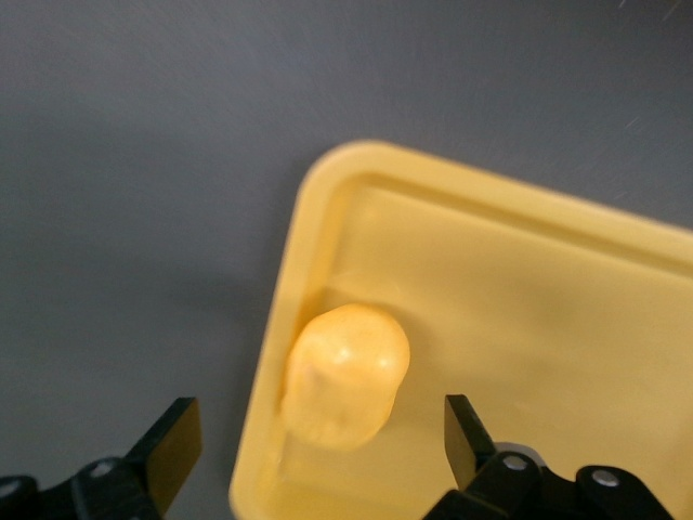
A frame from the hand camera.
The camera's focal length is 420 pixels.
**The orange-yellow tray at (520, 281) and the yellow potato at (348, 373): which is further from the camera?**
the orange-yellow tray

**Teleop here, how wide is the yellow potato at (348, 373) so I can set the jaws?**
about 61 mm

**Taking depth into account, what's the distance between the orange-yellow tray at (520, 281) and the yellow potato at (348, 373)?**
about 112 mm

